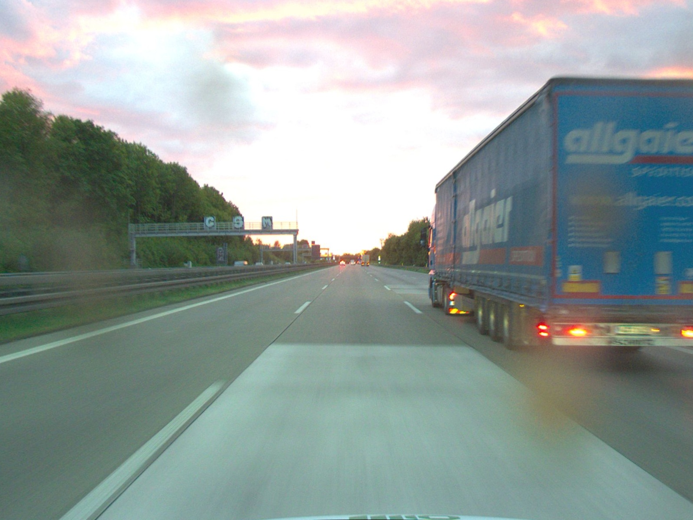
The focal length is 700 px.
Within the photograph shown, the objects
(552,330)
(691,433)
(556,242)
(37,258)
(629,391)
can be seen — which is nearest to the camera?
(691,433)

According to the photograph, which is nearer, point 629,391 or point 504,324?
point 629,391

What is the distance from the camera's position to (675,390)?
27.1 feet

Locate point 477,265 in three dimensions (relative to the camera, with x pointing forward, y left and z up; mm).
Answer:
(15762, -2962, -127)

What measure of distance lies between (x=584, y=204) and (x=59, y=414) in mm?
6386

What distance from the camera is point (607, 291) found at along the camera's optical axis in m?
8.58

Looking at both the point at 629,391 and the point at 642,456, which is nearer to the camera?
the point at 642,456

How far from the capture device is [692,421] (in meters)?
6.58

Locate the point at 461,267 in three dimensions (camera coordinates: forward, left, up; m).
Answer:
(17.75, -2.93, -0.17)

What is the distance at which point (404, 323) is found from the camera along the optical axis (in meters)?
17.5

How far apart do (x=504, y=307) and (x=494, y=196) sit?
84.8 inches

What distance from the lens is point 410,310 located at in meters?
21.7

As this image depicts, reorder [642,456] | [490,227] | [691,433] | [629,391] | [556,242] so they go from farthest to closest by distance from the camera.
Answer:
1. [490,227]
2. [556,242]
3. [629,391]
4. [691,433]
5. [642,456]

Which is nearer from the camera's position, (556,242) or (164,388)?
(164,388)

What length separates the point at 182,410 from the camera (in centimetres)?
709

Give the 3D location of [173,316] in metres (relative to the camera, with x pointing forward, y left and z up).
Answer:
(18.82, 4.61, -1.45)

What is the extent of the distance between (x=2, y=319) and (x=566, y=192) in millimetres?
11234

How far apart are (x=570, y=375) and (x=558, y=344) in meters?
1.92

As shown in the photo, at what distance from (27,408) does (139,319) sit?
10930 mm

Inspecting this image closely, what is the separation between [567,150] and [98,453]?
6.69 meters

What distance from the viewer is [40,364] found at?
1014 cm

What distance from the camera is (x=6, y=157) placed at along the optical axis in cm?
7938

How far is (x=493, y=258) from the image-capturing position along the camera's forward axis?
13782mm
